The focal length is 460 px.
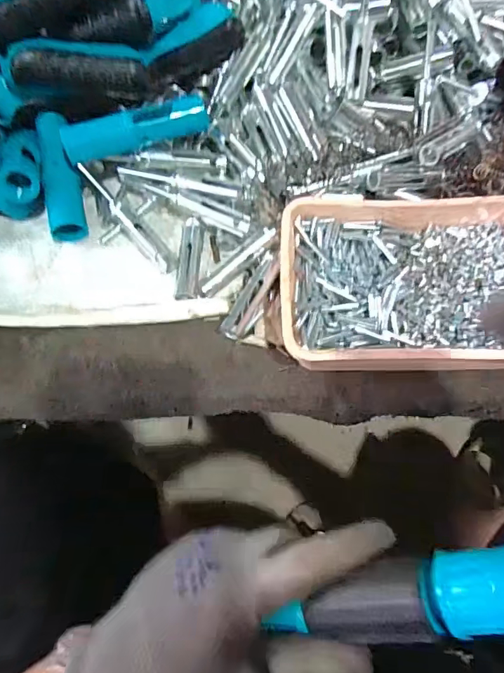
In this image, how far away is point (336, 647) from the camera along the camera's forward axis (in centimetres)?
22.1

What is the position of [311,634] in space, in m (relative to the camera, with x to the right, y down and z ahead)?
(0.029, 0.143, 0.226)

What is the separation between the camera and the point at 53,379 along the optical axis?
0.358 metres

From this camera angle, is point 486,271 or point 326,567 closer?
point 326,567

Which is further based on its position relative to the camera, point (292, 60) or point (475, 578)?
point (292, 60)

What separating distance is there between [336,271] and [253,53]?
0.221 meters

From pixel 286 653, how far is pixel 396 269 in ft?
0.867

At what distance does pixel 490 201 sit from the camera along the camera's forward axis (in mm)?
358

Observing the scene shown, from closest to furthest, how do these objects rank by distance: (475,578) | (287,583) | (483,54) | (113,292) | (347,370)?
(475,578), (287,583), (347,370), (113,292), (483,54)

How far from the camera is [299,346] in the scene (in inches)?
12.45

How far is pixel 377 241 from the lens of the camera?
14.51 inches

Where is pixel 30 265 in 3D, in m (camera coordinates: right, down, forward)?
(-0.184, -0.060, 0.398)

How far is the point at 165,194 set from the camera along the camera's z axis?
1.325ft

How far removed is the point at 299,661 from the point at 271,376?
0.176 meters

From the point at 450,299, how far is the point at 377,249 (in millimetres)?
69

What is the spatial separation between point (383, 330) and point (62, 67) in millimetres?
329

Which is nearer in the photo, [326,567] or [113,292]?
[326,567]

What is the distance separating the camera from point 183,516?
31.98 inches

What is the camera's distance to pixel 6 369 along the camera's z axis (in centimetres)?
35.9

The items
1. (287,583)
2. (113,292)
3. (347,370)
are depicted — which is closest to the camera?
(287,583)

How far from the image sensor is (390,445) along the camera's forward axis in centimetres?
95.7

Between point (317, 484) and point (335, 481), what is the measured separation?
34mm

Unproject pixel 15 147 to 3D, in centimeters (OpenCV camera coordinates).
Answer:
(-20.2, -16.2, 40.5)
